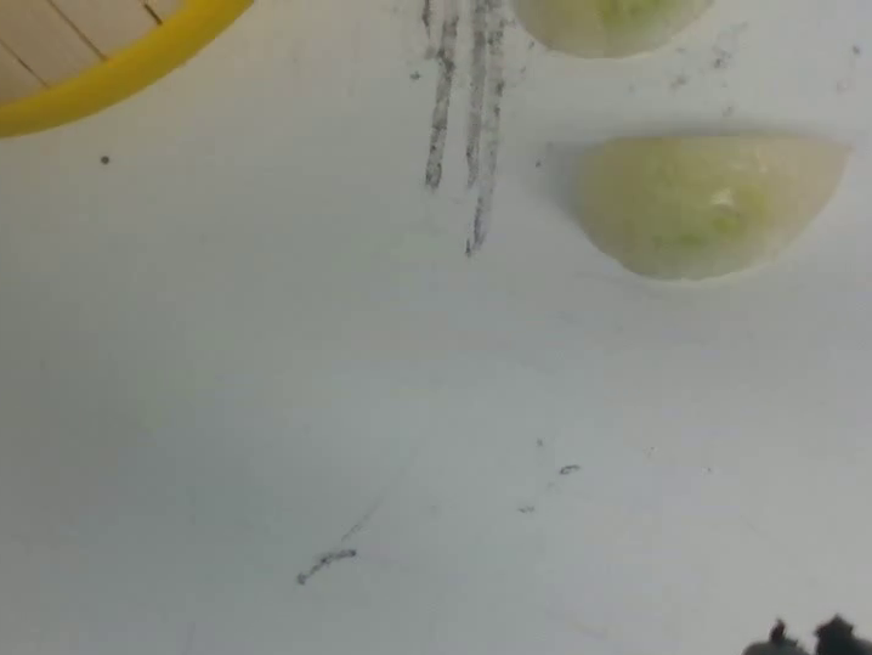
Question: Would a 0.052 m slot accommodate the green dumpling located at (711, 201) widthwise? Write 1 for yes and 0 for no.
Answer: 1

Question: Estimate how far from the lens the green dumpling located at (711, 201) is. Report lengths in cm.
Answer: 23 cm

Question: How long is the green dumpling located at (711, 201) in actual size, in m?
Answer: 0.05 m

